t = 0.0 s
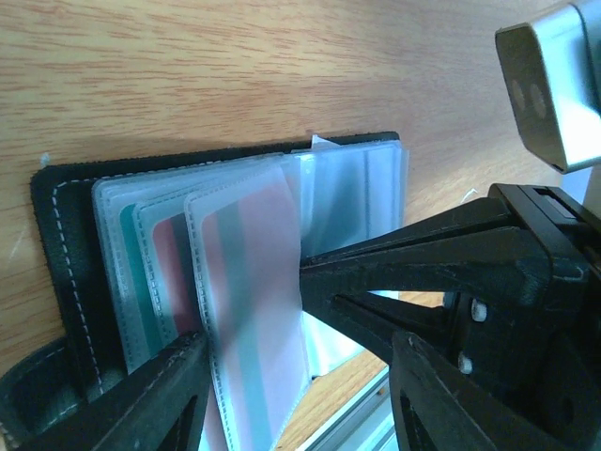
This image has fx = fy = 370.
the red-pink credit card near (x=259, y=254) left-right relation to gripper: left
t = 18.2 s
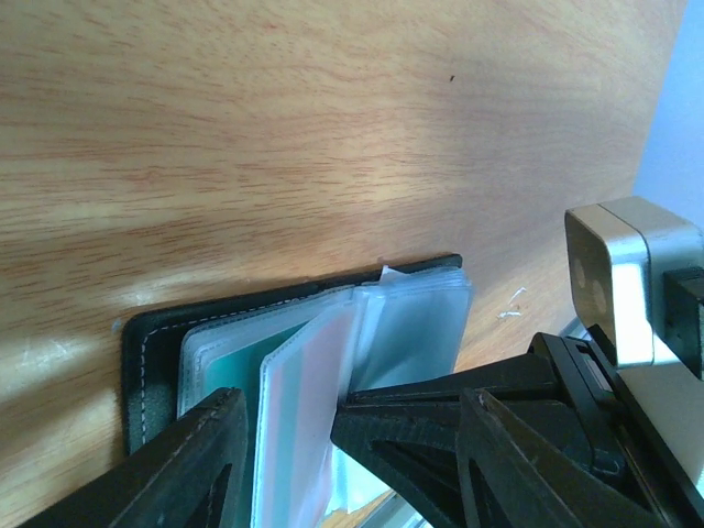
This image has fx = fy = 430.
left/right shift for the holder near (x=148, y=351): left: 46 millimeters
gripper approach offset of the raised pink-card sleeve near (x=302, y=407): 24 millimeters
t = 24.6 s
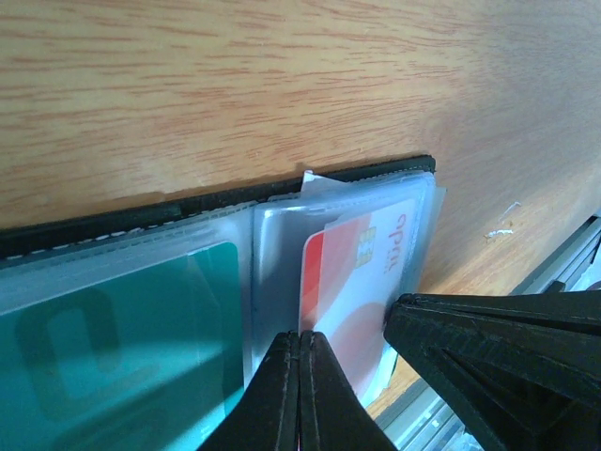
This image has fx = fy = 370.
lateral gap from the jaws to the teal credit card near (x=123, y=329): left: 32 millimeters
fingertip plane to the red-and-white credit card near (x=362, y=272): 22 millimeters
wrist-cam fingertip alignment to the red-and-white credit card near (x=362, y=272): right: 18 millimeters; up: 10 millimeters
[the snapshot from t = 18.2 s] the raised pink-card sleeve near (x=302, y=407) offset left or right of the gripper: left: 14 millimeters
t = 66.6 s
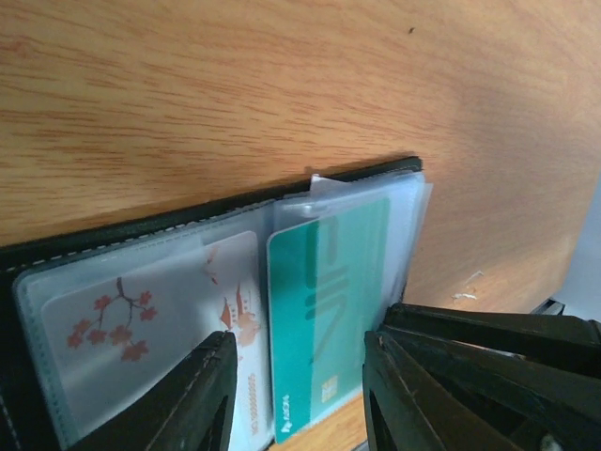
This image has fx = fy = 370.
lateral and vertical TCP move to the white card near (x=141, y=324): left: 37 millimeters; up: 13 millimeters
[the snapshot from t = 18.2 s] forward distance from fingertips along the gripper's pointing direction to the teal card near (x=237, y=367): 13 millimeters
